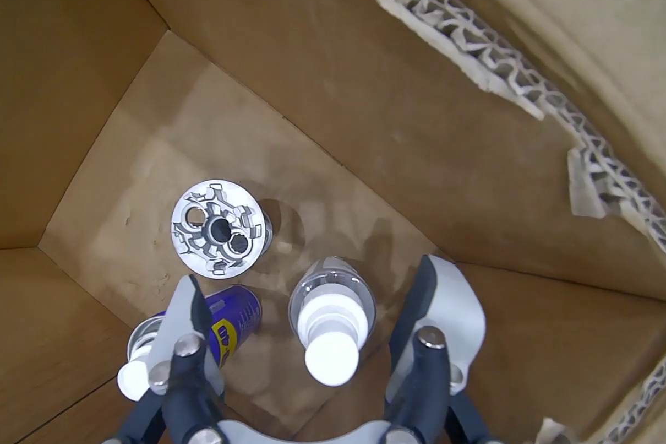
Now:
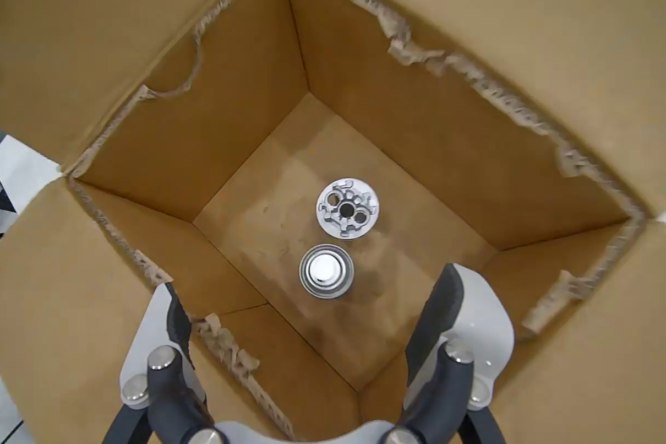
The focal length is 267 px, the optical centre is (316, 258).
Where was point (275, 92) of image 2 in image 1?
[93, 39]
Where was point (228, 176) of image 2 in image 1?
[68, 176]
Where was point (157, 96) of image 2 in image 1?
out of view
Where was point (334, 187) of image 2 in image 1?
[189, 198]
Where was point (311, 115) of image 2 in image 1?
[175, 67]
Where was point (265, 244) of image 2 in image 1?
[137, 270]
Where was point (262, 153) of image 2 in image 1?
[112, 135]
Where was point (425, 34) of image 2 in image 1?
out of view
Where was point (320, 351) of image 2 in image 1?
[228, 401]
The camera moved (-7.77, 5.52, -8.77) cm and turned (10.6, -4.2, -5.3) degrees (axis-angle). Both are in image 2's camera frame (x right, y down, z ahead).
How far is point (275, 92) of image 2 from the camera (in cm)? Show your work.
In image 1: (93, 39)
Lens distortion: too large to triangulate
Estimated depth ≈ 28.2 cm
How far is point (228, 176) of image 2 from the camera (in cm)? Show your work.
In image 1: (68, 176)
Lens distortion: too large to triangulate
Estimated depth ≈ 32.7 cm
